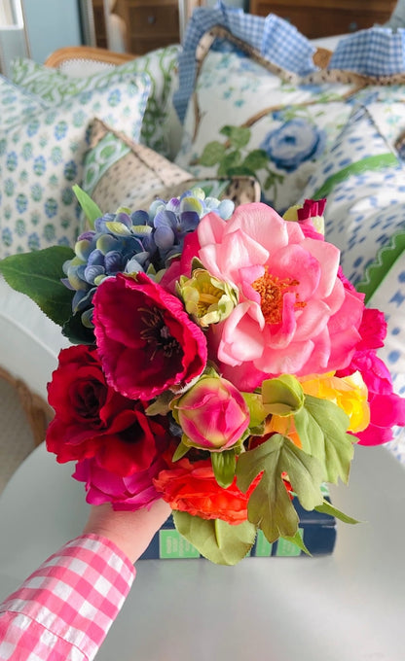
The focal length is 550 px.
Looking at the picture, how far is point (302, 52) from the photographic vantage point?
3.42ft

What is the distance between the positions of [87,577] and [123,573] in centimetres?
3

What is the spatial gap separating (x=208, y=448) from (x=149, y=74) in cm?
114

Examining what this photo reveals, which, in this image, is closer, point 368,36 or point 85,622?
point 85,622

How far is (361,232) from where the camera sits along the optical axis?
611mm

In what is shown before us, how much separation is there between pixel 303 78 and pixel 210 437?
90 centimetres

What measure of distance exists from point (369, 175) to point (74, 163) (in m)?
0.62

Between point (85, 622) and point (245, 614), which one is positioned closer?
point (85, 622)

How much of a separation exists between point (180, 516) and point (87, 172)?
0.82m

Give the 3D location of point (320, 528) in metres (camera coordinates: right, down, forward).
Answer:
(0.11, 0.18, 0.50)

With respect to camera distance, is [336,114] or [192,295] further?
[336,114]

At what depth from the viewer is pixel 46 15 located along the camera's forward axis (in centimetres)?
201

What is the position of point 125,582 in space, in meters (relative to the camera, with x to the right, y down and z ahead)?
(-0.05, 0.18, 0.39)

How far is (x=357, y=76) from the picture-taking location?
95cm

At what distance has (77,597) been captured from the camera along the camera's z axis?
14.5 inches

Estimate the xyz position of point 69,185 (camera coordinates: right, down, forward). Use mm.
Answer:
(-266, -292, 1111)

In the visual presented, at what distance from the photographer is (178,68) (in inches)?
46.6

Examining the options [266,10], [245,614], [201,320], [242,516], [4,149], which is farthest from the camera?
[266,10]

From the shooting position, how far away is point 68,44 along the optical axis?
2.10m

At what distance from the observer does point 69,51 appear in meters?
1.61

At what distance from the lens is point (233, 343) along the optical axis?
0.30 m

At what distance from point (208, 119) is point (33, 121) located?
36cm

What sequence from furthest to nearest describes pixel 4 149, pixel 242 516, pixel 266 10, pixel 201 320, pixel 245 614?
pixel 266 10, pixel 4 149, pixel 245 614, pixel 242 516, pixel 201 320
